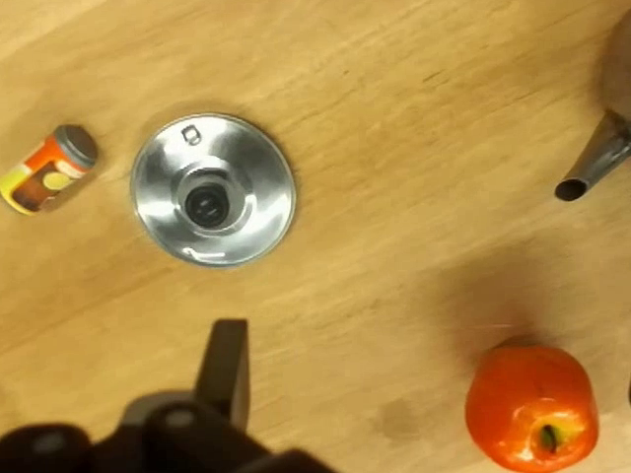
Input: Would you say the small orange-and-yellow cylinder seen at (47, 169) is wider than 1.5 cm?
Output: Yes.
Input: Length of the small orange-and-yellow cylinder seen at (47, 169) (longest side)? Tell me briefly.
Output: Measured along its longest side, the small orange-and-yellow cylinder seen at (47, 169) is about 6.1 cm.
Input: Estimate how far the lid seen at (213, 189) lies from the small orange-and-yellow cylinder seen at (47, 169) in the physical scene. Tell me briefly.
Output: Straight-line distance, the small orange-and-yellow cylinder seen at (47, 169) to the lid seen at (213, 189): 9.0 cm.
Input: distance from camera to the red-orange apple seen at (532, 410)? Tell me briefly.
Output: In camera coordinates, the red-orange apple seen at (532, 410) has a depth of 40.3 cm.
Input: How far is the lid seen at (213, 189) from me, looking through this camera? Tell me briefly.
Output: The lid seen at (213, 189) appears at a camera distance of 40.0 cm.
